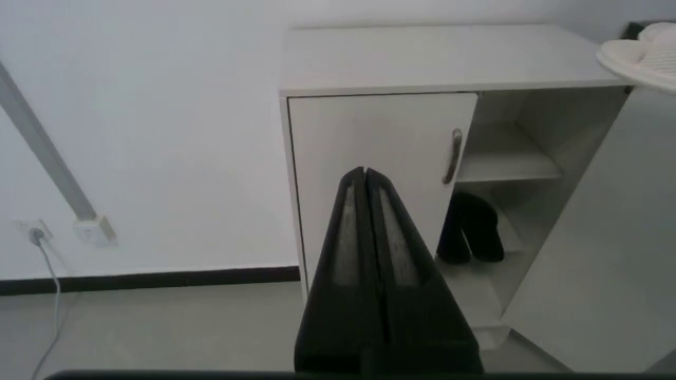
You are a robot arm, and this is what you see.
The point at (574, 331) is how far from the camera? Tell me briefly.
Depth: 704 millimeters.
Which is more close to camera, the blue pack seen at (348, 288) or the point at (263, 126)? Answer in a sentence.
I don't see a blue pack.
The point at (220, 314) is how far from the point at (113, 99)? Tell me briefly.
approx 632 millimeters
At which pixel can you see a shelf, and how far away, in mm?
(507, 164), 638 millimeters
